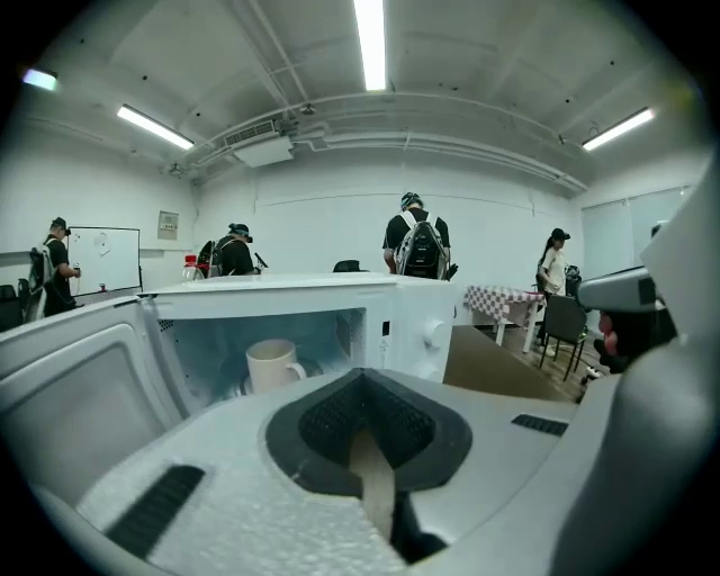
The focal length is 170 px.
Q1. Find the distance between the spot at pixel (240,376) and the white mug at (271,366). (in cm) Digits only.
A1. 19

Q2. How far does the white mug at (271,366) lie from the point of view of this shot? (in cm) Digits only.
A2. 22

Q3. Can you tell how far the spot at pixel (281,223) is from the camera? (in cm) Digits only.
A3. 263

